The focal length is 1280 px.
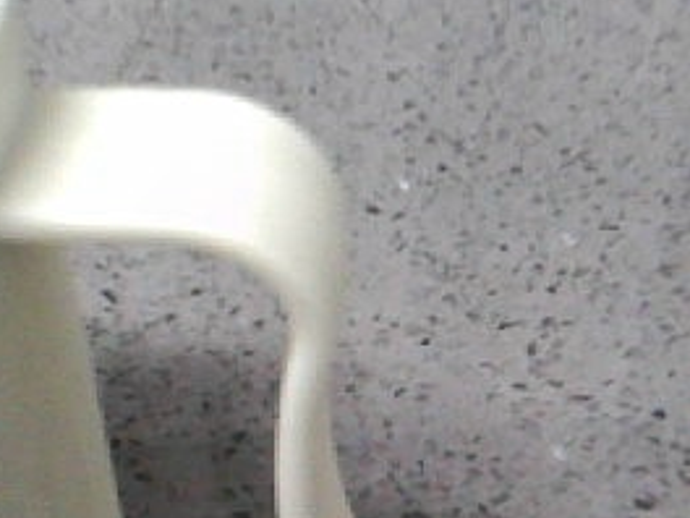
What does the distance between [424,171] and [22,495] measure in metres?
0.136

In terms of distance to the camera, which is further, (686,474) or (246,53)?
(246,53)

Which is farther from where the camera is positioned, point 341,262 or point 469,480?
point 469,480

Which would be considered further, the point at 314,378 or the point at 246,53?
the point at 246,53

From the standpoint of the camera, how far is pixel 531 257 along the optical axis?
0.216 metres

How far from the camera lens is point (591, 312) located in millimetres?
206

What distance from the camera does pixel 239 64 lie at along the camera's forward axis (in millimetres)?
265

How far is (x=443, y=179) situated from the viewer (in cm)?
23.4

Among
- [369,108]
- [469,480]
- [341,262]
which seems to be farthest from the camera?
[369,108]

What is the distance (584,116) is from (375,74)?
0.140 feet

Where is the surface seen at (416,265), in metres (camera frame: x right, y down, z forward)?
(0.012, 0.001, 0.216)

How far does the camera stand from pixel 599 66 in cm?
25.9

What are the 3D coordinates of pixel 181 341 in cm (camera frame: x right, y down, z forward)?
(-2.6, 1.3, 20.2)

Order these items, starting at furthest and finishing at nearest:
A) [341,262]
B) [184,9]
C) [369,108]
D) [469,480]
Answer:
1. [184,9]
2. [369,108]
3. [469,480]
4. [341,262]

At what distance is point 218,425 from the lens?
18.8cm

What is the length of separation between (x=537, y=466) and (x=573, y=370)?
2.1 centimetres

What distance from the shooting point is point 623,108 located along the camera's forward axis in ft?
0.814

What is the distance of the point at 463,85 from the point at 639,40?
3.8 cm

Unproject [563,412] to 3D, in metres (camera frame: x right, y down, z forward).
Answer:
(0.032, 0.022, 0.190)

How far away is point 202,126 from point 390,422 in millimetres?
96

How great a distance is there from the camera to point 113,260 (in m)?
0.218

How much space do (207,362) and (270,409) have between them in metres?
0.014

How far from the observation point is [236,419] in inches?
7.45
